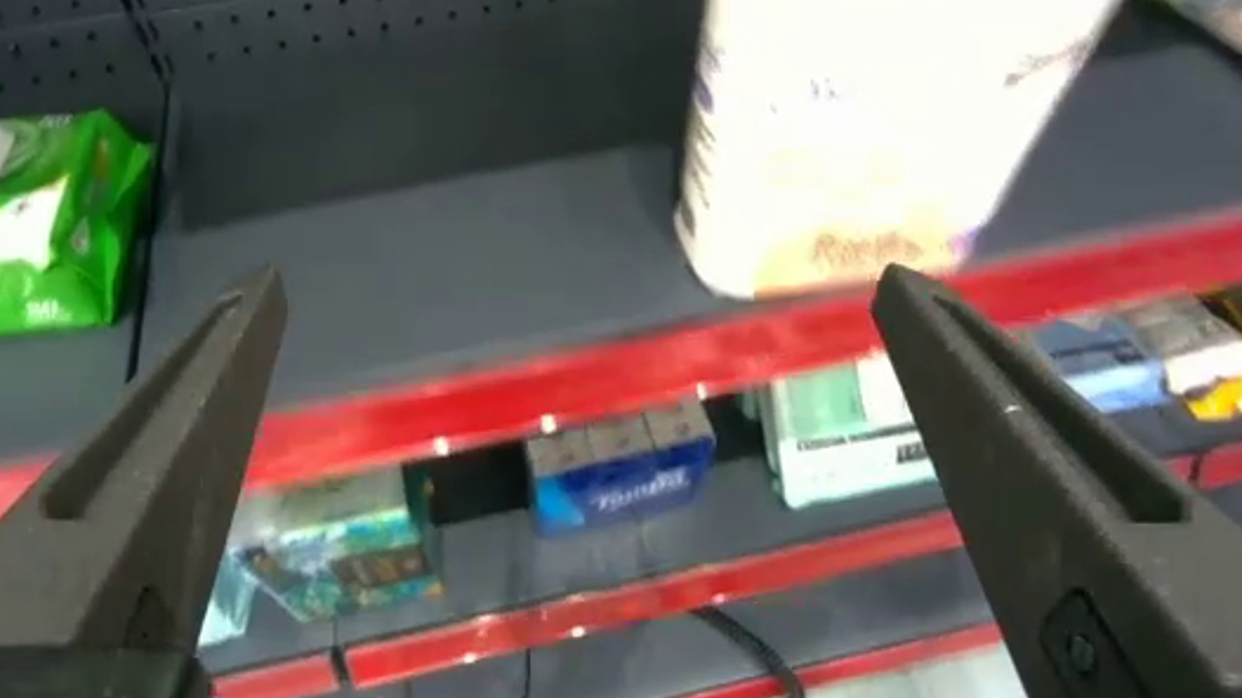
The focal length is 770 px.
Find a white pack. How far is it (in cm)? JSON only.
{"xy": [882, 97], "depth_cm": 30.4}
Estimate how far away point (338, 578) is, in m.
0.65
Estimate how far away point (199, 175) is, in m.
0.49
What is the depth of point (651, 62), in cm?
52.7
